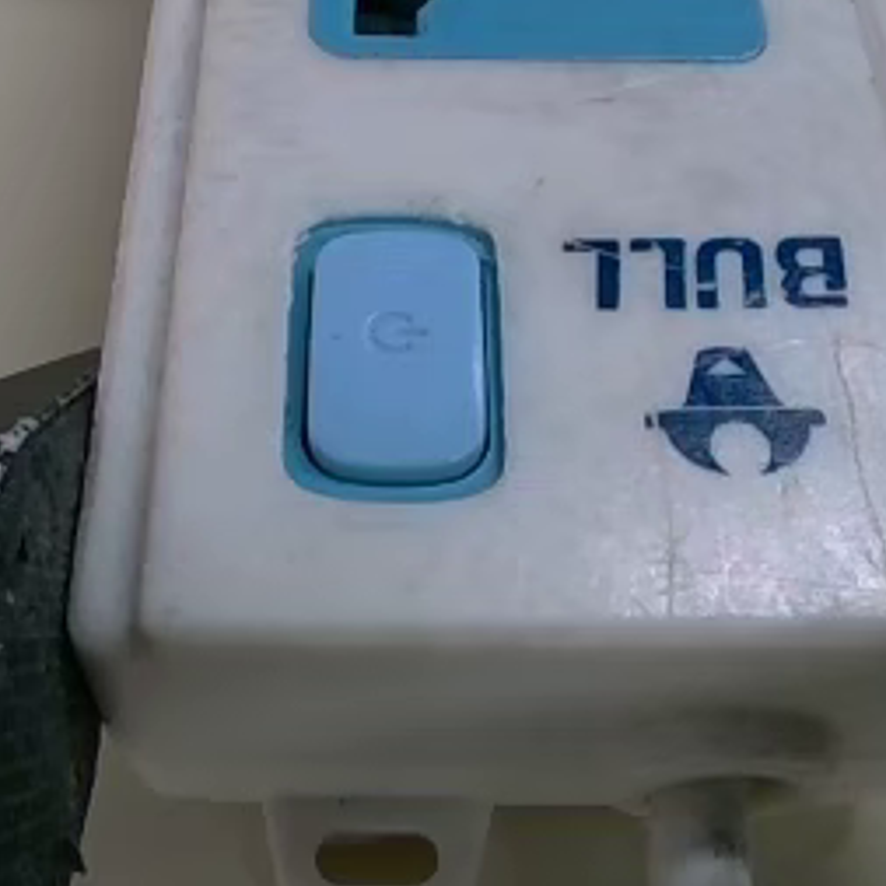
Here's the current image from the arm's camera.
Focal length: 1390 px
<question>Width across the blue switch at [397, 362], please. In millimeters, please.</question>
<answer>13 millimeters</answer>
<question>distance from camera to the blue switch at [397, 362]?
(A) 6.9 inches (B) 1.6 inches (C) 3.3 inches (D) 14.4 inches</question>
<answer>(C)</answer>
